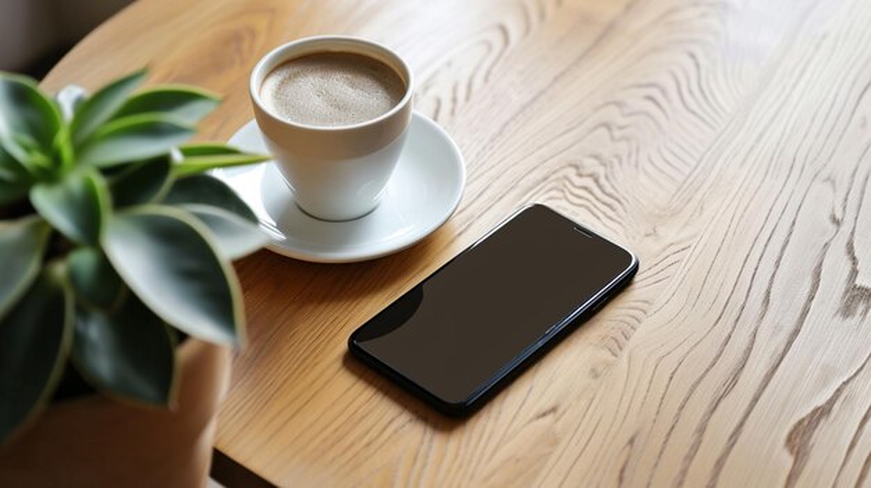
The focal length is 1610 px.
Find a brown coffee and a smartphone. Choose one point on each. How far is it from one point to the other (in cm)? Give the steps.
Brown coffee: pixel (331, 89), depth ≈ 86.2 cm
Smartphone: pixel (493, 307), depth ≈ 82.1 cm
Gap across the image ≈ 14.3 cm
Depth gap = 86.2 - 82.1 = 4.1 cm
Total distance = √(gap across the image² + depth gap²) = √(14.3² + 4.1²) = 14.9 cm
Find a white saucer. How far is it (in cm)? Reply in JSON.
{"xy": [370, 232], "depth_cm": 86.6}
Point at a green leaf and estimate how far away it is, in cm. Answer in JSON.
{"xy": [177, 271], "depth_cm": 63.6}
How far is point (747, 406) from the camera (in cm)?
78.7
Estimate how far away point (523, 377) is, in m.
0.796
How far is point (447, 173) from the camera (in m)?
0.900
